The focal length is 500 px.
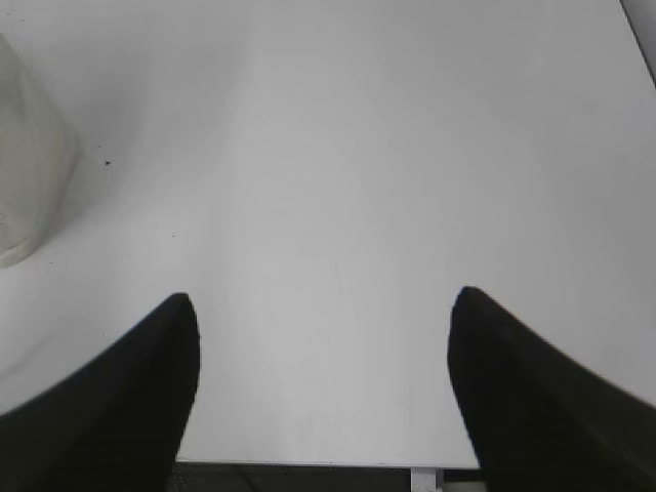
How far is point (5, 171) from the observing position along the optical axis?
0.31m

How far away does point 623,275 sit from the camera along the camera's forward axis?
0.34 meters

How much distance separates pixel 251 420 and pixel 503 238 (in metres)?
0.20

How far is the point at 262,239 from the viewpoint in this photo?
1.174 ft

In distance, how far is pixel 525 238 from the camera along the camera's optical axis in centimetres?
35.1

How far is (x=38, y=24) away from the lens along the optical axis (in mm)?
473

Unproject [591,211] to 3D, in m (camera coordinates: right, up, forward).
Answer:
(0.186, 0.011, 0.360)

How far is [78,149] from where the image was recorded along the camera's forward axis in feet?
1.31

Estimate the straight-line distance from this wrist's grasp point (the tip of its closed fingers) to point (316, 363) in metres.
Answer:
0.20

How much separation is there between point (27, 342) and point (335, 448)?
21.1 centimetres

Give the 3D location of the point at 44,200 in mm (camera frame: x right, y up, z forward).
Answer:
(-199, 19, 353)

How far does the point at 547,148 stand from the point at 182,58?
1.031ft

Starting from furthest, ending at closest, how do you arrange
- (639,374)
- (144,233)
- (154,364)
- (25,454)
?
(144,233), (639,374), (154,364), (25,454)

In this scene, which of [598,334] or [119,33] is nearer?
[598,334]

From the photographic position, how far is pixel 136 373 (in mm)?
86

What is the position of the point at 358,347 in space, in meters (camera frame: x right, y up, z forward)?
(0.018, -0.076, 0.318)

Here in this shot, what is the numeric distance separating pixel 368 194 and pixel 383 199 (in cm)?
1.2

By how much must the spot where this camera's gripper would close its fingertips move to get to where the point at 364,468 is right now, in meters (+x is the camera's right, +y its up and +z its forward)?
(0.021, -0.112, 0.168)

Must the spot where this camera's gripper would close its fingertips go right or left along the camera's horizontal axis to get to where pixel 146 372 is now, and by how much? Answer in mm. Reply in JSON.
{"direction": "left", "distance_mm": 32}

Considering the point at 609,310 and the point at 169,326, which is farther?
the point at 609,310

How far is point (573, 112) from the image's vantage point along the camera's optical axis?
1.319 feet

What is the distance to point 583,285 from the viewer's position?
13.13 inches

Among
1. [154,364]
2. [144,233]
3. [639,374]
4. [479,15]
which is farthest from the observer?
[479,15]

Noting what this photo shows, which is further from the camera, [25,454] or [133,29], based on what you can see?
[133,29]

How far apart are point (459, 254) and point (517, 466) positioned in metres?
0.27

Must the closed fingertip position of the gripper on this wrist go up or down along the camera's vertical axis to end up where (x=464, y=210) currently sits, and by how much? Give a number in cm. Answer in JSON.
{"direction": "up", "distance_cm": 3.8}

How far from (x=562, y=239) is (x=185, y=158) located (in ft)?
0.94
